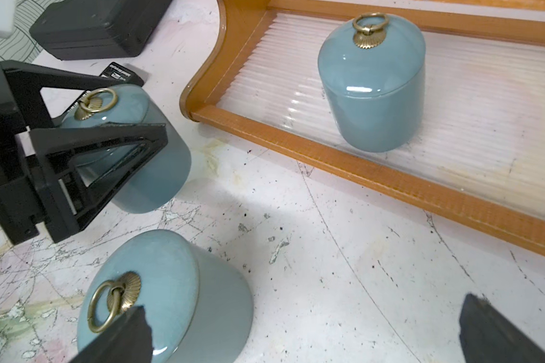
Which gripper-frame move puts the fingers right at the blue canister located at (372, 54)? Measure in millimeters. Answer: right by 44 millimetres, then up by 39 millimetres, then forward by 150 millimetres
